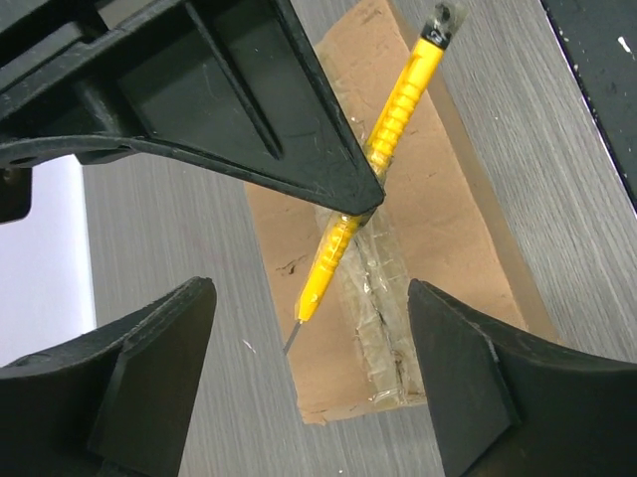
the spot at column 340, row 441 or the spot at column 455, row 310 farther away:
The spot at column 340, row 441
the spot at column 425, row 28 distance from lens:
126 mm
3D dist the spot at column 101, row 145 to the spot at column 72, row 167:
724 mm
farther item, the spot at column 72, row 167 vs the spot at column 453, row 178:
The spot at column 72, row 167
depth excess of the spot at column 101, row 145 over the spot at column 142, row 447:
25 mm
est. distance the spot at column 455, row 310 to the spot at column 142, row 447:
86 mm
